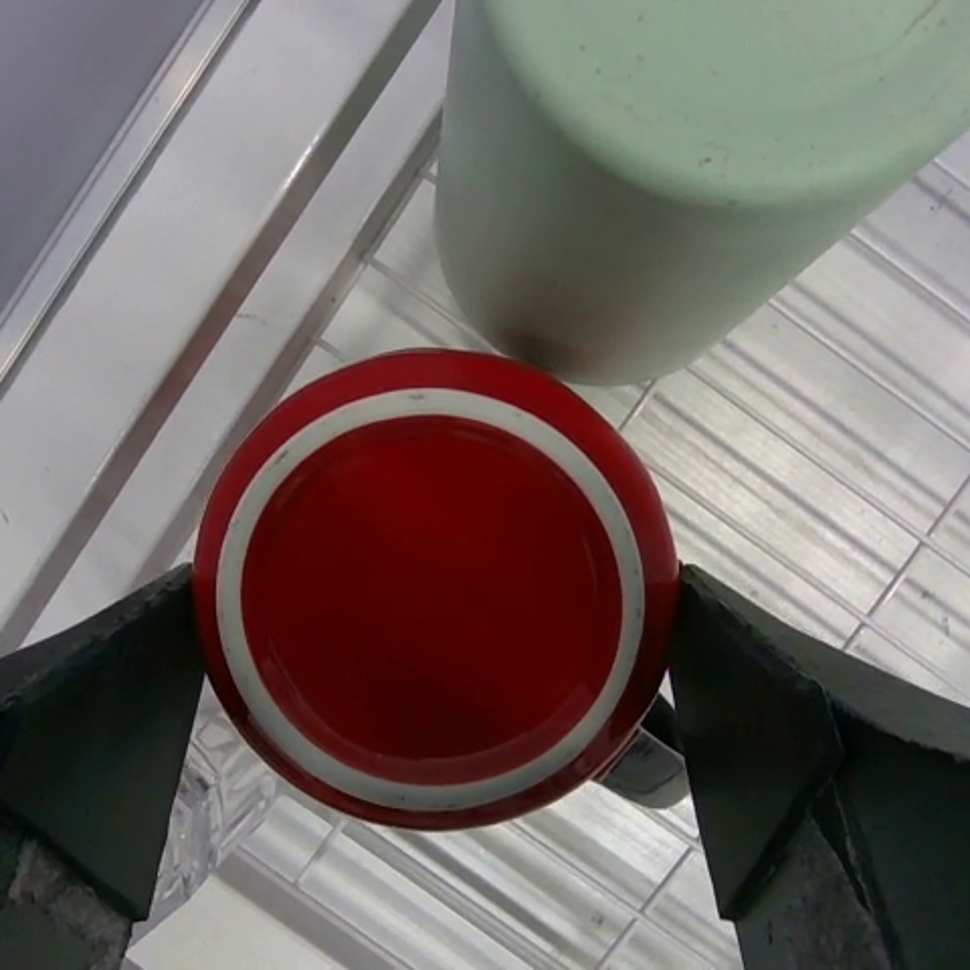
Q: need width of the red cup
Roughly is fine. Reply in plain English.
A: Just about 0.08 metres.
Q: I'd like the distance from the camera to the rack. Roughly is fine. Reply in plain English.
A: 0.25 metres from the camera.
Q: From where this photo was taken, how far away is the red cup? Roughly is fine. Reply in plain English.
A: Roughly 0.13 metres from the viewpoint.
